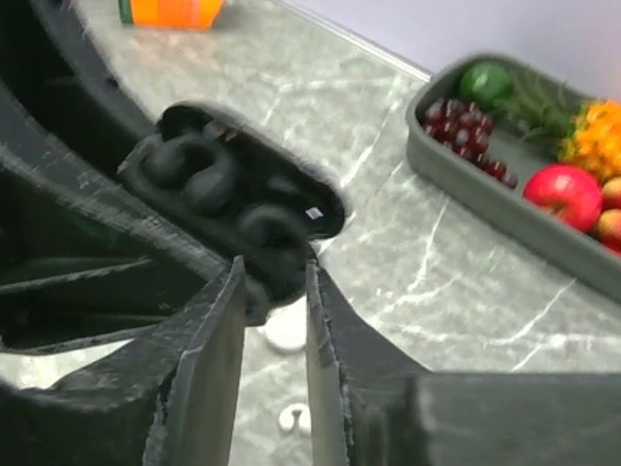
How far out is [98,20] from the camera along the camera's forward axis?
73.6 centimetres

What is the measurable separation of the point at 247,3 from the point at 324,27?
4.88 inches

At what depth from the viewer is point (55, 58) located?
0.167 meters

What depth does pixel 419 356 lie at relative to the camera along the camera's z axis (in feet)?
1.656

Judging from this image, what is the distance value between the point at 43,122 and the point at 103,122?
0.020 metres

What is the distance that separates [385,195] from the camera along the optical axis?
2.051 feet

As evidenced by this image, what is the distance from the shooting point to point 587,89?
709 mm

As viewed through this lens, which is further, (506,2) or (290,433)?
(506,2)

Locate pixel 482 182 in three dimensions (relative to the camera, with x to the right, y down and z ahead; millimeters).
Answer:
(176, -52, 582)

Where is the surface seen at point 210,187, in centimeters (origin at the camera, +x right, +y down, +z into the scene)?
(-2.9, -1.3, 16.1)

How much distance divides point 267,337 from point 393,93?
40.9 cm

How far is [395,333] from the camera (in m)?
0.515

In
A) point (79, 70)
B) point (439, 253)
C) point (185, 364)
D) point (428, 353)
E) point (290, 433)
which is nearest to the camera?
point (185, 364)

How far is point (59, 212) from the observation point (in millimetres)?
157

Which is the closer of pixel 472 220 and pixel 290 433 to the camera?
pixel 290 433

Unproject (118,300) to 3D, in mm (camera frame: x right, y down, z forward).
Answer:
(-58, 20, 168)

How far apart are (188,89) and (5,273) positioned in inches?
21.76

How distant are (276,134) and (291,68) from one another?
0.140 meters

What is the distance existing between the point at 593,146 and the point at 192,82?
475 mm

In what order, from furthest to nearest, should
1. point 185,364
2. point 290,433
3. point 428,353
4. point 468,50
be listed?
1. point 468,50
2. point 428,353
3. point 290,433
4. point 185,364

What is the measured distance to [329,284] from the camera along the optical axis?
129 millimetres

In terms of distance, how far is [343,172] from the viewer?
0.635 meters

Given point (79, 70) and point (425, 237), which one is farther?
point (425, 237)
